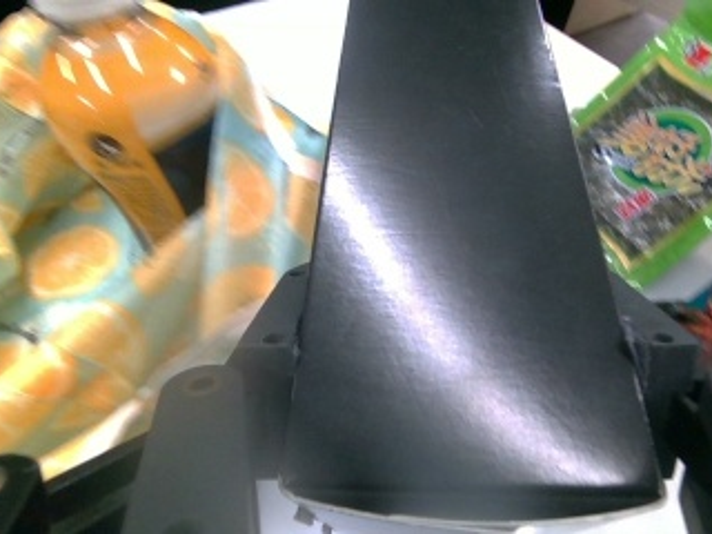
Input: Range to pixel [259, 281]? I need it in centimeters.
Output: 17.6
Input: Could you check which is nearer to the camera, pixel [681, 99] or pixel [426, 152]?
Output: pixel [426, 152]
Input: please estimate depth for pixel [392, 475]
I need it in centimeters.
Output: 6.0
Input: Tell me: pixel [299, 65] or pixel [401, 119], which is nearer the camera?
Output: pixel [401, 119]
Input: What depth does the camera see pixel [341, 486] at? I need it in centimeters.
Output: 6.1
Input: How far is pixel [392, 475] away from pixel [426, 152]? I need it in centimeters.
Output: 5.2
